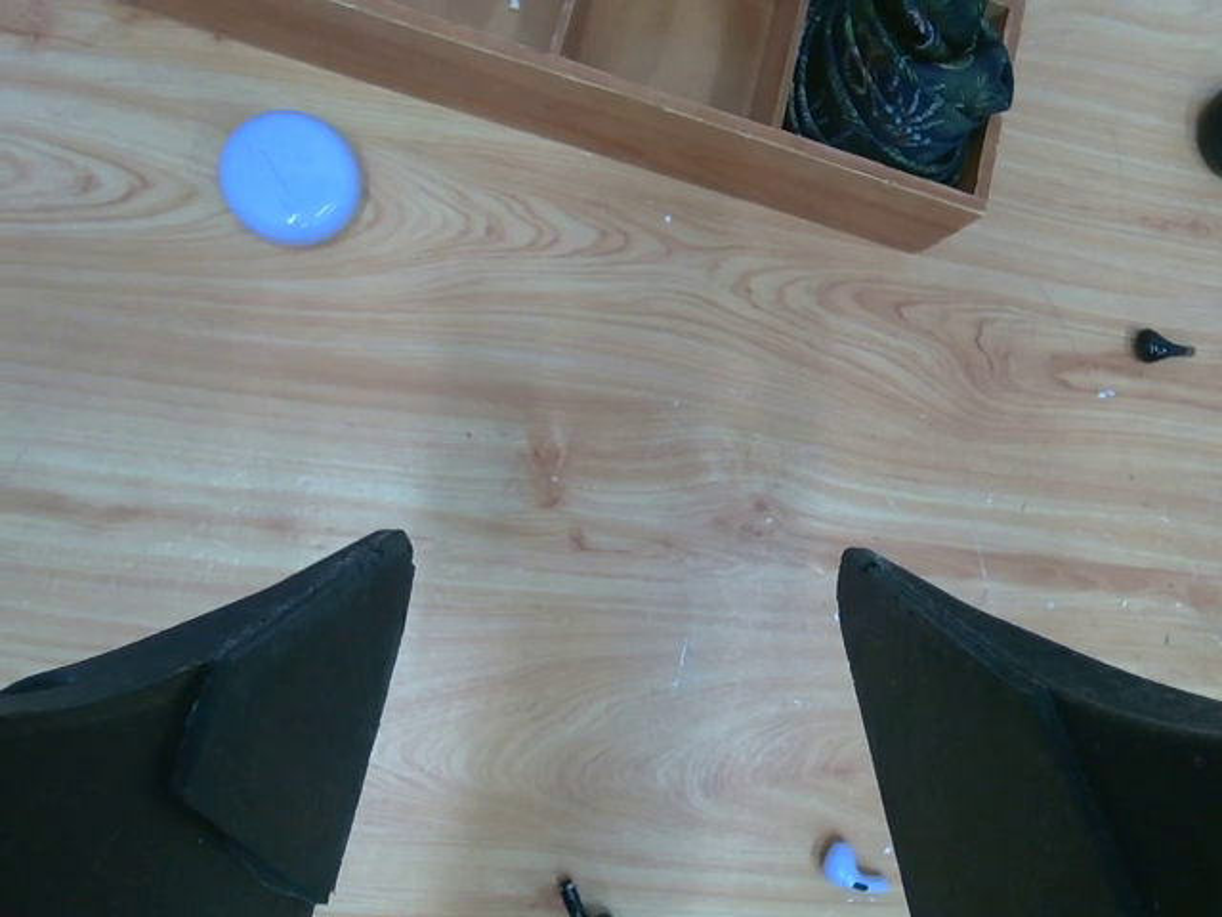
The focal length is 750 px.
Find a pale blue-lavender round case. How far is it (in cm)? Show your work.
Pixel: (291, 178)
Endpoints: (218, 178), (361, 178)
Apparent span = 361 - 218 = 143 px
Actual span ≈ 5.0 cm
Distance from the camera = focal length × actual span / apparent span = 750 × 5.0 / 143 = 26.2 cm
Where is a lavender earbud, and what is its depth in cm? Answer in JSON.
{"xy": [850, 870], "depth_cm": 30.3}
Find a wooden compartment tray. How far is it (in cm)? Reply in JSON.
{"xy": [575, 113], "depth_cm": 28.4}
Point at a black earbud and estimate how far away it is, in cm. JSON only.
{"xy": [1159, 346], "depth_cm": 34.2}
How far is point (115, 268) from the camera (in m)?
0.276
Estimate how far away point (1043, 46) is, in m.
0.352
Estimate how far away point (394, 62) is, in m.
0.277
